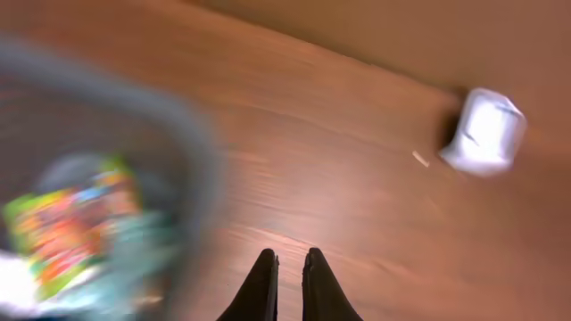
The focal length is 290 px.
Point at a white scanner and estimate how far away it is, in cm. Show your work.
Location: (484, 132)
Edge pixels: (469, 172), (506, 96)
Size in the image = √((506 − 469)² + (172 − 96)²) = 85 px
True size ≈ 15.6 cm
Depth = focal length × true size / size in the image = 290 × 15.6 / 85 = 53.2 cm
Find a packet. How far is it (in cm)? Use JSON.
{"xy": [69, 222], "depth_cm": 39.0}
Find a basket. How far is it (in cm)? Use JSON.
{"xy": [204, 160], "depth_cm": 49.6}
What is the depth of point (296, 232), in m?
0.495
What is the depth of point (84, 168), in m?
0.436
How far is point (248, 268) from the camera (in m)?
0.469
